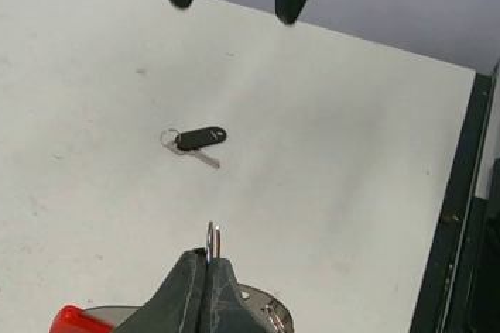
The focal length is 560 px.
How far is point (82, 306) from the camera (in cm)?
37.8
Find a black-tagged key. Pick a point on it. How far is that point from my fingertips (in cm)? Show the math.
Where the fingertips would meet: pixel (207, 267), depth ≈ 14.9 cm
Black-tagged key: pixel (195, 140), depth ≈ 49.5 cm
Forward = object depth - fingertip depth = 49.5 - 14.9 = 34.6 cm
Right of the fingertips ≈ -2.2 cm
Down from the fingertips ≈ -7.4 cm
Total distance = sqrt(forward^2 + right^2 + down^2) = sqrt(34.6^2 + (-2.2)^2 + (-7.4)^2) = 35.5 cm
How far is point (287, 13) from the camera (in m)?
0.252
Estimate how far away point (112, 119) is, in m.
0.515
